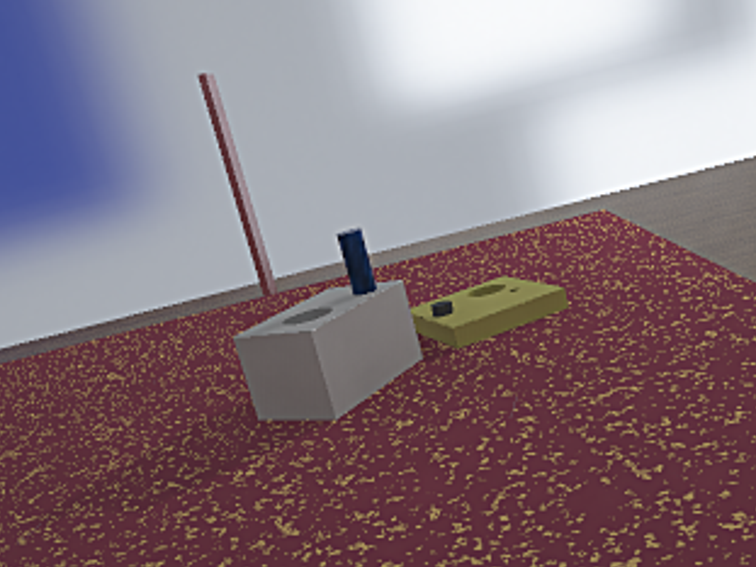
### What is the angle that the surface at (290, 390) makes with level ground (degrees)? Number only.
90

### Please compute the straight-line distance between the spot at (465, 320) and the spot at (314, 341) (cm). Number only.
14.7

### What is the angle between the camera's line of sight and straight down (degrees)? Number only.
79

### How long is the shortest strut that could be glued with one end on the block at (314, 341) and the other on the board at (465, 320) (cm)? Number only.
2.6

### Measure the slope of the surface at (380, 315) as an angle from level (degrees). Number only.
90

